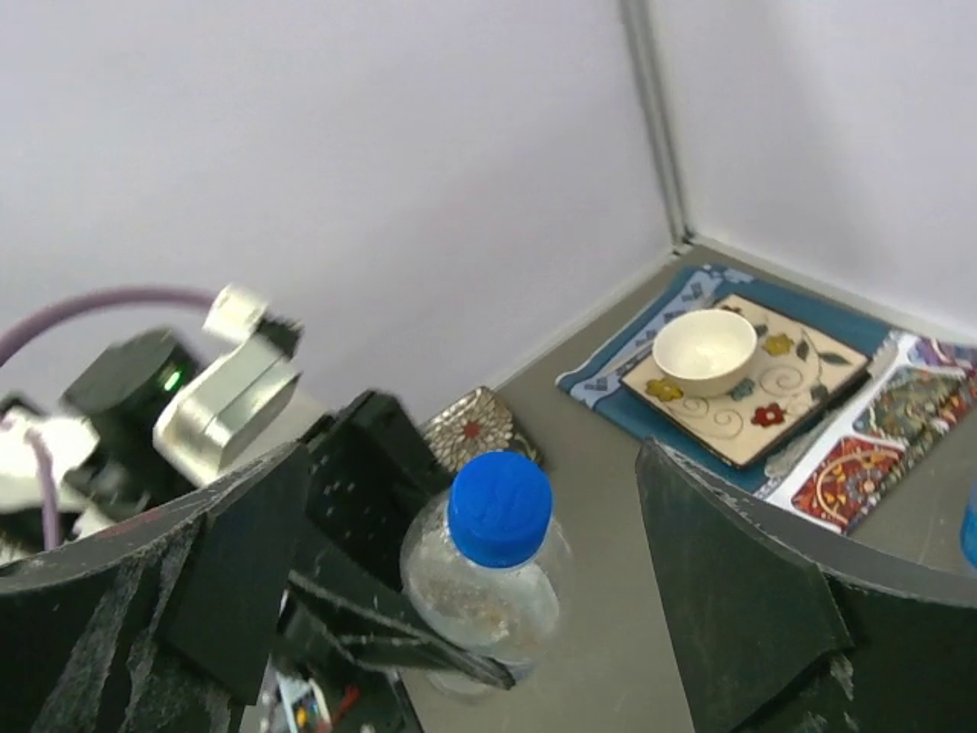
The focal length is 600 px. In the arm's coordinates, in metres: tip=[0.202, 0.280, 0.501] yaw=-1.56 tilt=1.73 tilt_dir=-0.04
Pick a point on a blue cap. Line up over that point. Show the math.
Blue cap: pixel (499, 503)
Where the gripper would land: (511, 523)
Offset right in the image ≈ -0.002 m
Offset up in the image ≈ 0.006 m
Image right, in the arm's axes = (cos(yaw), sin(yaw)) = (cos(-1.56), sin(-1.56)) = (0.011, -1.000)
Image up, in the arm's axes = (-sin(yaw), cos(yaw)) = (1.000, 0.011)
Move = offset right × image right + offset up × image up = -0.002 × (0.011, -1.000) + 0.006 × (1.000, 0.011) = (0.006, 0.002) m
Target = tip + move = (0.202, 0.280) + (0.006, 0.002) = (0.208, 0.282) m
Length of the move = √(0.006² + 0.002²) = 0.006 m
Lined up before the move (within 0.02 m)? 0.006 < 0.02, so yes
